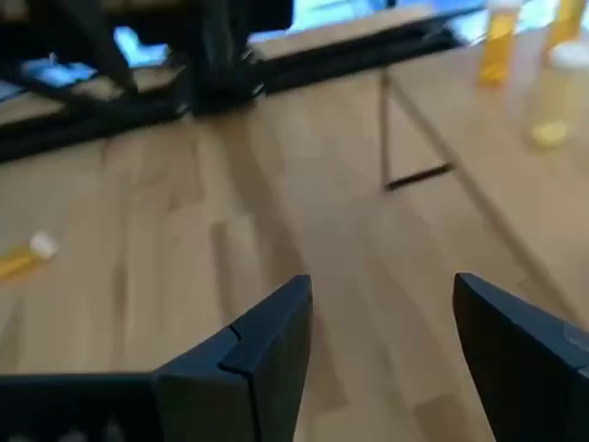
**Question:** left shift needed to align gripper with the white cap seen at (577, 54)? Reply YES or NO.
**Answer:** NO

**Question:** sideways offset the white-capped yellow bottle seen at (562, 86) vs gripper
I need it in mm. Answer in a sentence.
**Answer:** Centering the tool tip on the white-capped yellow bottle seen at (562, 86) calls for a sideways translation of 113 mm right.

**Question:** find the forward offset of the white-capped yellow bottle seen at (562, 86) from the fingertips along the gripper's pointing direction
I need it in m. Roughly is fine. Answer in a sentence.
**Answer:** The remaining forward travel before the fingers are even with the white-capped yellow bottle seen at (562, 86) is 0.15 m.

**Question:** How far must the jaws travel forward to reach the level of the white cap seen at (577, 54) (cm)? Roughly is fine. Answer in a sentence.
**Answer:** The fingertips would draw level with the white cap seen at (577, 54) after a forward move of 15 cm.

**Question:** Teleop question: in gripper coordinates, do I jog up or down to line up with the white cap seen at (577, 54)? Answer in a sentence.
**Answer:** In the end effector's frame, pointing straight at the white cap seen at (577, 54) requires the gripper to move up.

